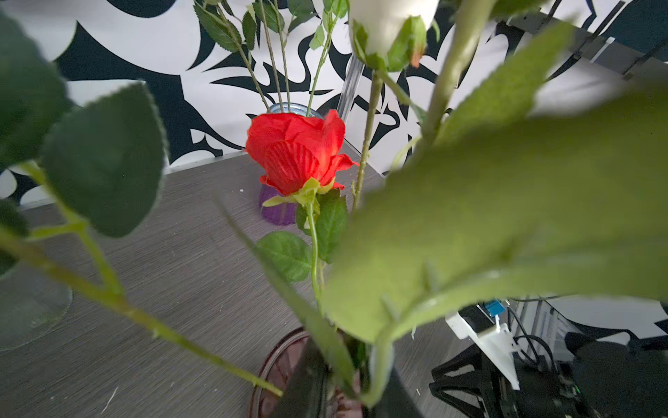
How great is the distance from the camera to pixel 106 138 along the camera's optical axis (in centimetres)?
6.4

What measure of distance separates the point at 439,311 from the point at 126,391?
0.42m

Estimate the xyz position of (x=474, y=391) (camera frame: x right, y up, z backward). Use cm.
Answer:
(15.8, -21.6, -28.1)

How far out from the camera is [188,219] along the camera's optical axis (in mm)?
459

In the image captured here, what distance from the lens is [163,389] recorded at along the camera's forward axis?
0.987 ft

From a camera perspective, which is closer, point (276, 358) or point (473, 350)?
point (276, 358)

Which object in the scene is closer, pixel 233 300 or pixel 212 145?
pixel 233 300

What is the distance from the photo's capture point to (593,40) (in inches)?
15.39

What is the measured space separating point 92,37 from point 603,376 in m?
0.71

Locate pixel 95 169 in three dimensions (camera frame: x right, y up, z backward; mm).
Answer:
(-70, 8, -66)

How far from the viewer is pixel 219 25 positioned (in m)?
0.28

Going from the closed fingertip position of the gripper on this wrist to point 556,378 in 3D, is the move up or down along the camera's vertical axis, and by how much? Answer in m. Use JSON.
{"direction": "down", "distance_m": 0.126}

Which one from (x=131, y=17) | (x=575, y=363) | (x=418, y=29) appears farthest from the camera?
(x=131, y=17)

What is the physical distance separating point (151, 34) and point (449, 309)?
0.56 meters

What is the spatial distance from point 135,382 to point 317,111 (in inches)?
27.96

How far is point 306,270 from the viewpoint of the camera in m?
0.18

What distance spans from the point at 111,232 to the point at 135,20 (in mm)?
484

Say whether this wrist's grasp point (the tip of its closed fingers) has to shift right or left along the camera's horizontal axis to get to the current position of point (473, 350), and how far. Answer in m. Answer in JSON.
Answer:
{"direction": "right", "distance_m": 0.174}

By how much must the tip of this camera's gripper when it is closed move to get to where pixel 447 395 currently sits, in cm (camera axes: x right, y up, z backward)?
(14.0, -19.2, -21.5)

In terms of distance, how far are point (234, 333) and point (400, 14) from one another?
42.2 cm

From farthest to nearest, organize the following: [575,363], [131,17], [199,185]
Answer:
[199,185] > [131,17] > [575,363]

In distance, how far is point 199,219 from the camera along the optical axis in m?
0.47

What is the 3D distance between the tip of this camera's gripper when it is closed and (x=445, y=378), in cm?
31.1

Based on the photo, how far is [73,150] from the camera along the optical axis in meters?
0.06

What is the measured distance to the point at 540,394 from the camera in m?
0.25

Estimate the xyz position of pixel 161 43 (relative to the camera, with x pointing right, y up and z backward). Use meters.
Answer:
(-0.317, 0.254, -0.406)
